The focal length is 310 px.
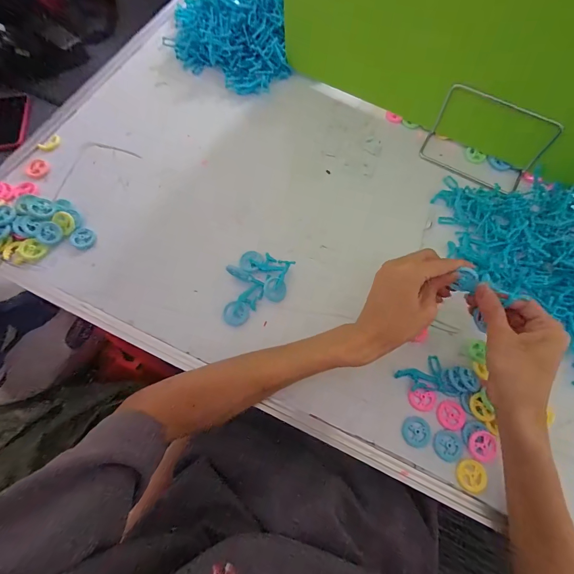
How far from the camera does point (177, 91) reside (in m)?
0.52

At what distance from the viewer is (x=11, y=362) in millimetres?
561

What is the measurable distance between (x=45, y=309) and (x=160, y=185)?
1.069ft

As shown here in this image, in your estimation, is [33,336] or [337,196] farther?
[33,336]

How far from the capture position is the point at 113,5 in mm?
920

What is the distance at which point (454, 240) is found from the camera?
401 millimetres

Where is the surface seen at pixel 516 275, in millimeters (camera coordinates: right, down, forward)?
(289, -15, 371)

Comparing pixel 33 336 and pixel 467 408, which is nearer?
pixel 467 408

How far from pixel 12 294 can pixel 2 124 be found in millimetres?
551

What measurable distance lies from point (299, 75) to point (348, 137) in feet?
0.47

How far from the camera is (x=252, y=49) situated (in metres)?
0.50

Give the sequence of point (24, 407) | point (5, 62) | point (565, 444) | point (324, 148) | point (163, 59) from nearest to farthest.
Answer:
1. point (565, 444)
2. point (324, 148)
3. point (163, 59)
4. point (24, 407)
5. point (5, 62)

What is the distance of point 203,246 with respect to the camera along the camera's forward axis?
1.338 feet

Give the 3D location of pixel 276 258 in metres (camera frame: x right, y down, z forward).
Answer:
(-0.011, -0.037, 0.399)

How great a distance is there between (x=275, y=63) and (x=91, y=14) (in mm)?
742

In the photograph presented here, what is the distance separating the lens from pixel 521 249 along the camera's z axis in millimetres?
379

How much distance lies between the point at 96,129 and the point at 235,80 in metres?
0.22

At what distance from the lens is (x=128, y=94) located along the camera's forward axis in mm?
501

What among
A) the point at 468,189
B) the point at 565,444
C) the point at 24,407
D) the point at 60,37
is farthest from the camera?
the point at 60,37

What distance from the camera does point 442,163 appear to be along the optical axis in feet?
1.49

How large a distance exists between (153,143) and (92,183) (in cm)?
10.1

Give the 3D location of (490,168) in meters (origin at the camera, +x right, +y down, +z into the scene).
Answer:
(0.305, -0.177, 0.445)

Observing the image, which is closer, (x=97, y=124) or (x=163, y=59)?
(x=97, y=124)
